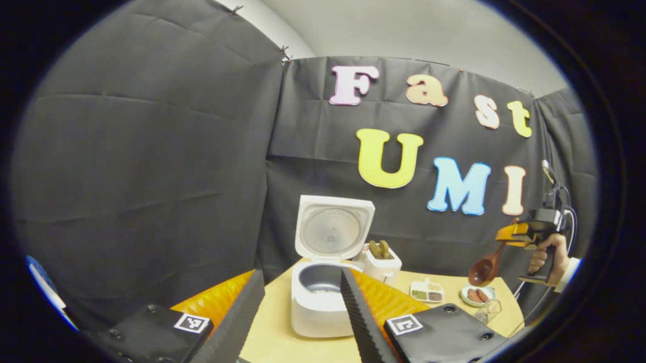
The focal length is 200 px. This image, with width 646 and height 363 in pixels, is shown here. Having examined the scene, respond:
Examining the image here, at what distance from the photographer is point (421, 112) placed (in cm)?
98.4

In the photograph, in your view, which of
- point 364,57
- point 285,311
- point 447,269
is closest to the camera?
point 285,311

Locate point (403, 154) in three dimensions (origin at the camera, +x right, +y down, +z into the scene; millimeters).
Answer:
(443, -170, 1007)

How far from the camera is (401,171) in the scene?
39.87 inches

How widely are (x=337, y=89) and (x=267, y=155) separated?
0.686m

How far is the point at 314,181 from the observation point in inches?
45.16

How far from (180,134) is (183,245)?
1.830ft

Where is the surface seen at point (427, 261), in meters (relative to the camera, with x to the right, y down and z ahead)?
(0.626, 0.519, 0.945)

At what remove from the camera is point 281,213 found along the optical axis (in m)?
1.188

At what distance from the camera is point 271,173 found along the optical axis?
1216 mm

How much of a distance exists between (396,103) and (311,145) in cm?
59.9

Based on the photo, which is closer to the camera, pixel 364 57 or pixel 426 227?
pixel 426 227

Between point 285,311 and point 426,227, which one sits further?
point 426,227

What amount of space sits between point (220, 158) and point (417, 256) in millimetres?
1228

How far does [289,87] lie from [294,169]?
2.292 ft

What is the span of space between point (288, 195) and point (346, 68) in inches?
41.59

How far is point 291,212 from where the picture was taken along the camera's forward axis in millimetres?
1166

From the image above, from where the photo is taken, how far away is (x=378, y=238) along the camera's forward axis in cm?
104.2

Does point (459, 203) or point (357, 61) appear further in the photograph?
point (357, 61)

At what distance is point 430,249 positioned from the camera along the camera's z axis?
948mm

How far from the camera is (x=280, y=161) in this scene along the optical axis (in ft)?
3.968

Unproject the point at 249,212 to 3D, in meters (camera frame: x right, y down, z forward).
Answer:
(-0.433, 0.210, 1.088)

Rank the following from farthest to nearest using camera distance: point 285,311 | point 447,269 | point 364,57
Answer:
point 364,57, point 447,269, point 285,311
